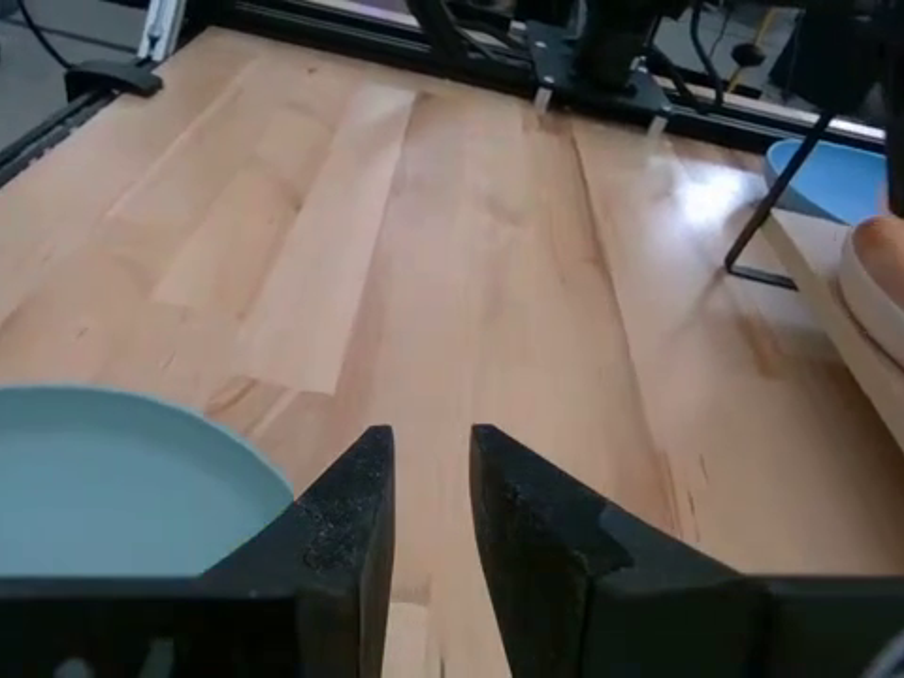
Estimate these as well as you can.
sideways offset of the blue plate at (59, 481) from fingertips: 11.6 centimeters to the left
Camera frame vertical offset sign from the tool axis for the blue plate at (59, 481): down
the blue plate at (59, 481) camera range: 20.0 centimeters
